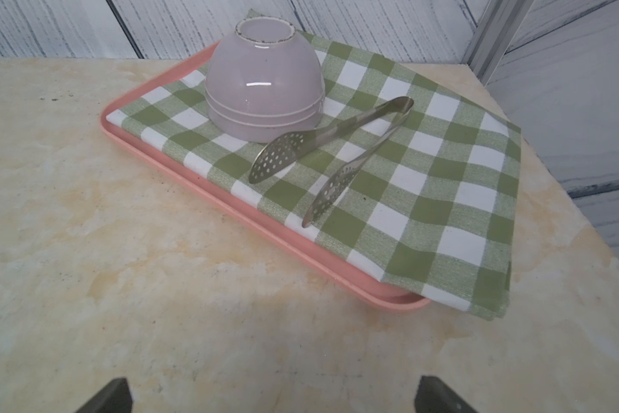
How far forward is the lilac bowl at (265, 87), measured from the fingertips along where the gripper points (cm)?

16.0 cm.

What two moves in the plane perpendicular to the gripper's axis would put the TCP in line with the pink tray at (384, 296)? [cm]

Right 6.2 cm; down 3.0 cm.

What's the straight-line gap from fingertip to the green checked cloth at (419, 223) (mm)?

144 mm.

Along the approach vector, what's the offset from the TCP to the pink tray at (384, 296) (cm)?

7.0 cm.

